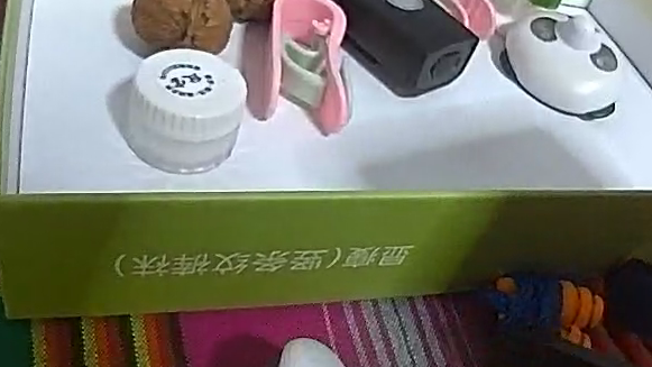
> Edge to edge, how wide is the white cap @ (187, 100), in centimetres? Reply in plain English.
The true width of the white cap @ (187, 100) is 2.6 cm.
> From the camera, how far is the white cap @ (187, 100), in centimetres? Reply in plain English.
The white cap @ (187, 100) has a depth from the camera of 15.3 cm.
